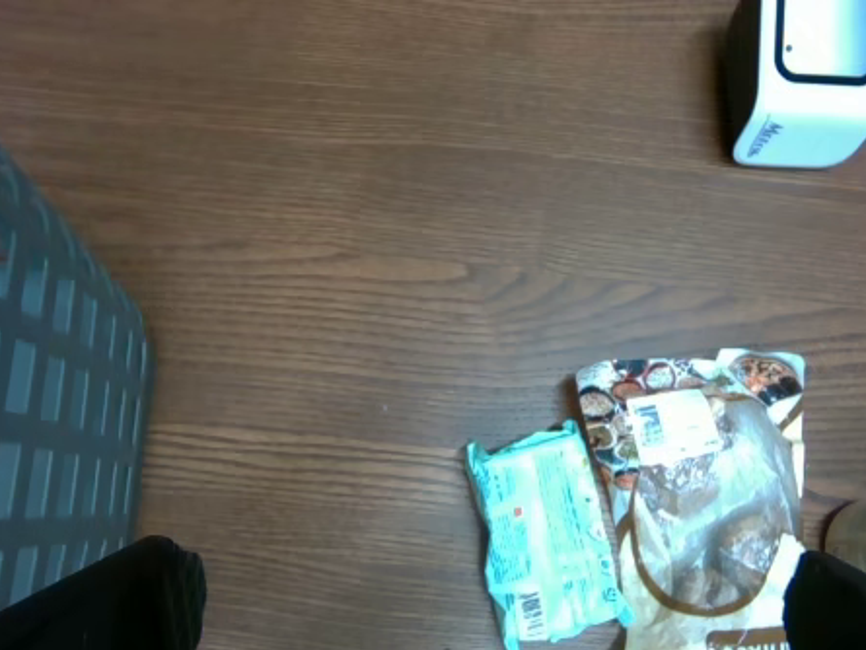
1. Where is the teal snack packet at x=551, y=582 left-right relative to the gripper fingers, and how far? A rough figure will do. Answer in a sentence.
The left/right displacement of the teal snack packet at x=551, y=582 relative to the tool tip is 4 cm to the right.
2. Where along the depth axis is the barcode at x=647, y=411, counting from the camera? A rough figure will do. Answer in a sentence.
From where the picture was taken, the barcode at x=647, y=411 is about 37 cm away.
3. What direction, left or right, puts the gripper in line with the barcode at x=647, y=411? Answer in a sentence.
To center on the barcode at x=647, y=411, the arm must translate right.
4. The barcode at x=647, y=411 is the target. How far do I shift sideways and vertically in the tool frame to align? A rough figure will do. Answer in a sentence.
Aligning the claw with the barcode at x=647, y=411 in gripper coordinates takes 9 cm to the right and 12 cm down.
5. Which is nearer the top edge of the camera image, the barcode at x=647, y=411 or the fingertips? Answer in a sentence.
The barcode at x=647, y=411 is closer to the top edge than the fingertips.
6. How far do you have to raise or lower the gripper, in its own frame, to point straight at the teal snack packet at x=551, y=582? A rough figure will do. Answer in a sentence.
The TCP, moving up or down in the gripper frame to center on the teal snack packet at x=551, y=582, needs to go 20 cm down.
